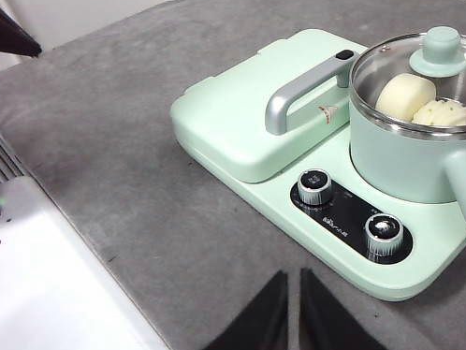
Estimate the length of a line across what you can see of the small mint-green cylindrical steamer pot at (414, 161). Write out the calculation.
Real span ~ 15.6 cm
Edge pixels: (430, 202), (442, 27)
Span in the image = sqrt((442 - 430)**2 + (202 - 27)**2) = 175 px
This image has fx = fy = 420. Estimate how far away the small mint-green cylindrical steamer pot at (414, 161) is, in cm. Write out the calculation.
Distance = focal length * real span / span in the image = 420 * 15.6 / 175 = 37.4 cm
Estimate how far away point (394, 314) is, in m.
0.385
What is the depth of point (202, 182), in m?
0.526
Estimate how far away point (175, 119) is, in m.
0.491
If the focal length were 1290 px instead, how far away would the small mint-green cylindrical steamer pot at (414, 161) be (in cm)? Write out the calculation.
Distance = focal length * real span / span in the image = 1290 * 15.6 / 175 = 115.0 cm
